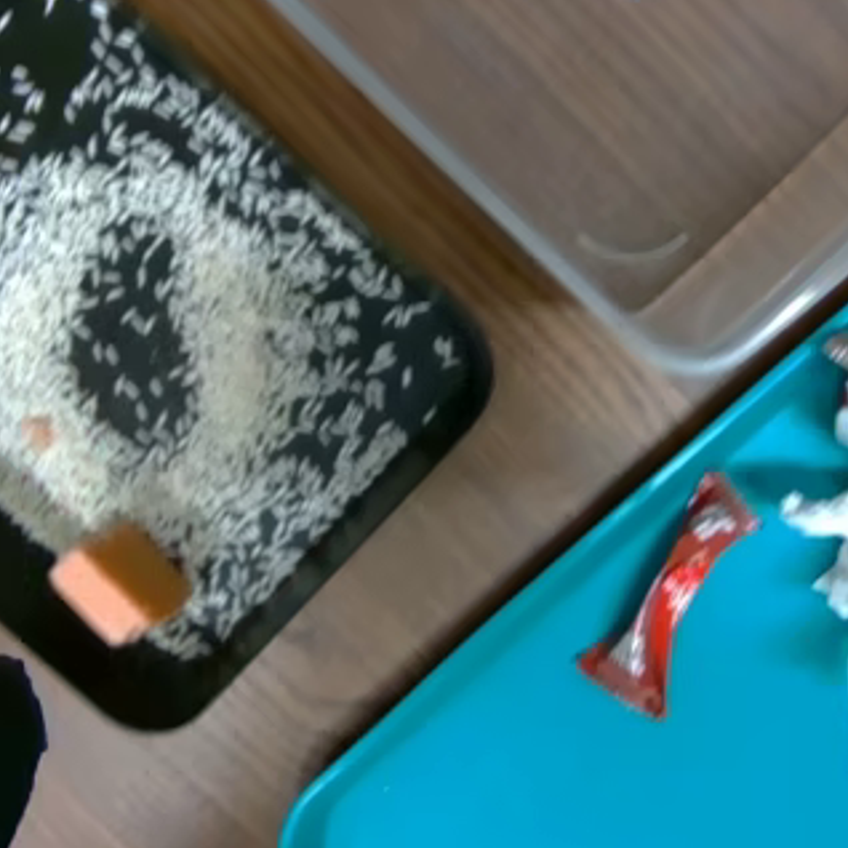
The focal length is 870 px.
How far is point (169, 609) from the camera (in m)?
0.304
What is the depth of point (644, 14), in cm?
29.6
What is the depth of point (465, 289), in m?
0.312
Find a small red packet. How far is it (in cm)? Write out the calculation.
Position in the image: (622, 665)
Endpoints: (616, 694), (746, 505)
Size in the image = √((746 − 616)² + (694 − 505)²) = 229 px
True size ≈ 8.1 cm
Depth = focal length × true size / size in the image = 870 × 8.1 / 229 = 30.8 cm
